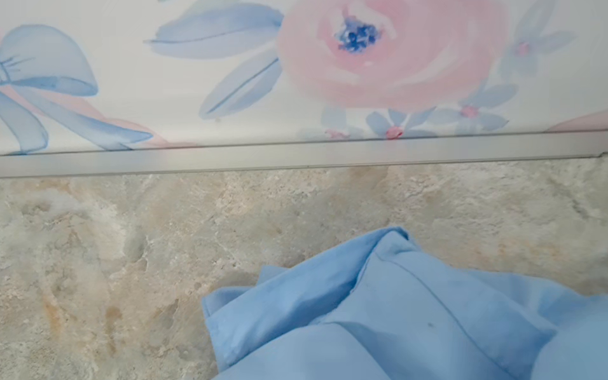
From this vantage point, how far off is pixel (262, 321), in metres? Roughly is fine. 0.22 metres.
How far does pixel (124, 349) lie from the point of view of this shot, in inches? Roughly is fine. I'd estimate 11 inches.
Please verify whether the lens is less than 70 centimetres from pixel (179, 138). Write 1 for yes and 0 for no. 1
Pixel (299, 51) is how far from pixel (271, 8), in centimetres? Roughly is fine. About 4 centimetres apart.
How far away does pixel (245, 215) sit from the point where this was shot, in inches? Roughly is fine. Around 12 inches.
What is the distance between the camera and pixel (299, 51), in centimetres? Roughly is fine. It's about 28 centimetres away.
